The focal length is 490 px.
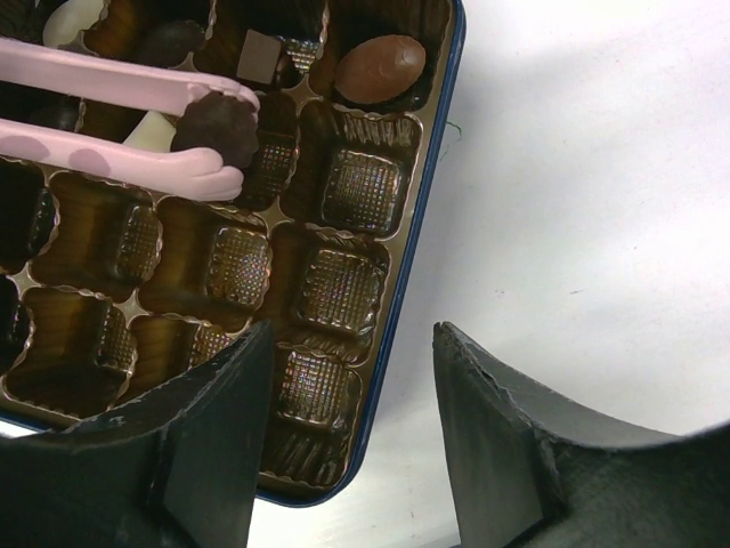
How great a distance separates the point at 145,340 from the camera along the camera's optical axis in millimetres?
180

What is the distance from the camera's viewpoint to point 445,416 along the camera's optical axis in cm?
13.0

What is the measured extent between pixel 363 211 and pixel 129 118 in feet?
0.334

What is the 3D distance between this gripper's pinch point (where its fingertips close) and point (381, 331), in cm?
1.3

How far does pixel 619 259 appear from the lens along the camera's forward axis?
20.5 centimetres

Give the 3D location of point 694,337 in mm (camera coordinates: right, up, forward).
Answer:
(134, -26, 202)

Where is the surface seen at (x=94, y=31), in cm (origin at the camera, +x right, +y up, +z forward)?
(-10.1, 9.0, 18.0)

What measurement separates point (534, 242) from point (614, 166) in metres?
0.045

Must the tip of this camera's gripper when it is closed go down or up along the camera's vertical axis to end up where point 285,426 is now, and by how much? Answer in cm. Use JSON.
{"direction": "down", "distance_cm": 4.7}

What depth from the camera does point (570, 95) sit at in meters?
0.207

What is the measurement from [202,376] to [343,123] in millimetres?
115

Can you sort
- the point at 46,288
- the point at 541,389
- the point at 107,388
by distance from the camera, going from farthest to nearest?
the point at 107,388 > the point at 46,288 > the point at 541,389

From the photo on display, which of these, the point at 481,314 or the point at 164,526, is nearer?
the point at 164,526

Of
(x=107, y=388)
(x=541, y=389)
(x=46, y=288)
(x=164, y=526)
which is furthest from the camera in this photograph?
(x=107, y=388)

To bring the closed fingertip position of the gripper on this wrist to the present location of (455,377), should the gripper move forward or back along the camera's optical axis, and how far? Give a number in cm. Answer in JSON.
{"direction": "back", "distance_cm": 3.4}

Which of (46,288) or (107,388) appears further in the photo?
(107,388)

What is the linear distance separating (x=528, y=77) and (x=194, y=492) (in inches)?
7.92

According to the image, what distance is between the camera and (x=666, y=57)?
204 mm

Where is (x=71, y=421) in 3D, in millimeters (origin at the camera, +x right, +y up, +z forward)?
(-104, -52, 171)

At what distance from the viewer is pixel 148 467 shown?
0.199 ft

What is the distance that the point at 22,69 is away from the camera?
0.470ft

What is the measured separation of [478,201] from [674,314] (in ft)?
0.302

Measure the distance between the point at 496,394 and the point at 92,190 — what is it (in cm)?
17.6

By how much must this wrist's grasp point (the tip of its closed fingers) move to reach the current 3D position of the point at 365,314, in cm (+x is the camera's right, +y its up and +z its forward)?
(0.4, 0.0, 6.0)

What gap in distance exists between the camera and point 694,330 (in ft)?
0.662

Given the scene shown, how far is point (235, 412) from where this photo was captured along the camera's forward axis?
102 millimetres
